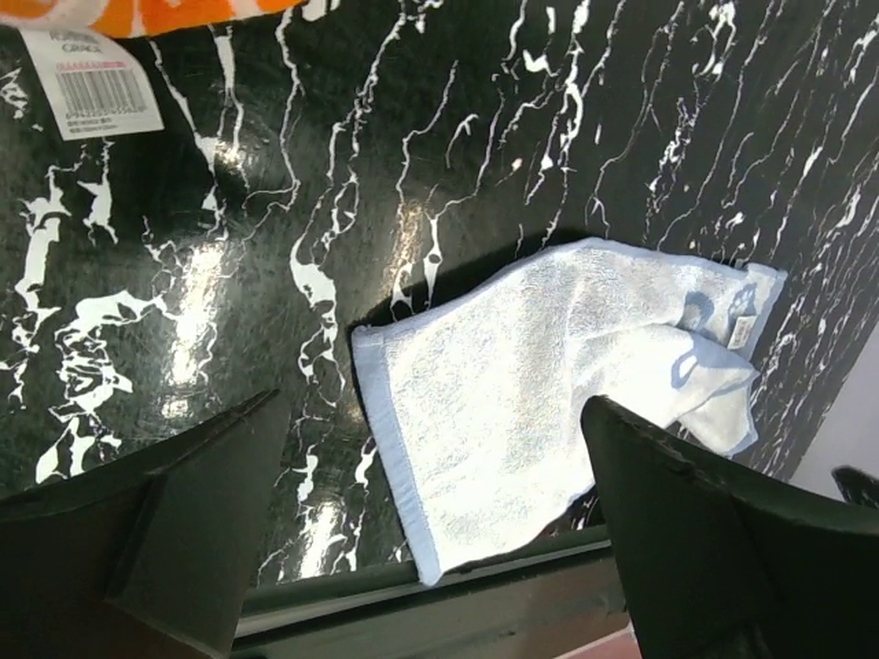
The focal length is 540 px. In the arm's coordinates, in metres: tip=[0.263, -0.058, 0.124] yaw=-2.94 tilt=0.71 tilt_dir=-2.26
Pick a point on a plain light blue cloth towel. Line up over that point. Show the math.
Plain light blue cloth towel: pixel (477, 385)
Where the gripper would land: (292, 284)
Offset right in the picture ~ 0.103 m
Offset up in the picture ~ -0.082 m
Picture right, in the arm's axes = (cos(yaw), sin(yaw)) = (cos(-2.94), sin(-2.94)) = (-0.980, -0.200)
Picture up, in the arm's axes = (-sin(yaw), cos(yaw)) = (0.200, -0.980)
Move = offset right * picture right + offset up * picture up = 0.103 * (-0.980, -0.200) + (-0.082) * (0.200, -0.980) = (-0.117, 0.060) m
Target = tip + move = (0.263, -0.058) + (-0.117, 0.060) = (0.146, 0.002) m
Length of the move = sqrt((-0.117)**2 + 0.060**2) = 0.131 m
Already lined up (within 0.02 m)? 0.131 >= 0.02, so no
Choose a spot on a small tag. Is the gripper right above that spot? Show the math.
Small tag: pixel (96, 85)
Where the gripper would land: (292, 284)
Offset right in the picture ~ -0.057 m
Offset up in the picture ~ 0.079 m
Picture right, in the arm's axes = (cos(yaw), sin(yaw)) = (cos(-2.94), sin(-2.94)) = (-0.980, -0.200)
Picture up, in the arm's axes = (-sin(yaw), cos(yaw)) = (0.200, -0.980)
Move = offset right * picture right + offset up * picture up = -0.057 * (-0.980, -0.200) + 0.079 * (0.200, -0.980) = (0.072, -0.066) m
Target = tip + move = (0.263, -0.058) + (0.072, -0.066) = (0.335, -0.124) m
Length of the move = sqrt(0.072**2 + (-0.066)**2) = 0.098 m
Lined up (within 0.02 m)? 0.098 >= 0.02, so no
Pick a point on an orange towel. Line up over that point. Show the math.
Orange towel: pixel (154, 24)
Where the gripper would land: (292, 284)
Offset right in the picture ~ -0.038 m
Offset up in the picture ~ 0.098 m
Picture right, in the arm's axes = (cos(yaw), sin(yaw)) = (cos(-2.94), sin(-2.94)) = (-0.980, -0.200)
Picture up, in the arm's axes = (-sin(yaw), cos(yaw)) = (0.200, -0.980)
Move = offset right * picture right + offset up * picture up = -0.038 * (-0.980, -0.200) + 0.098 * (0.200, -0.980) = (0.057, -0.088) m
Target = tip + move = (0.263, -0.058) + (0.057, -0.088) = (0.320, -0.146) m
Length of the move = sqrt(0.057**2 + (-0.088)**2) = 0.105 m
Already lined up (within 0.02 m)? 0.105 >= 0.02, so no
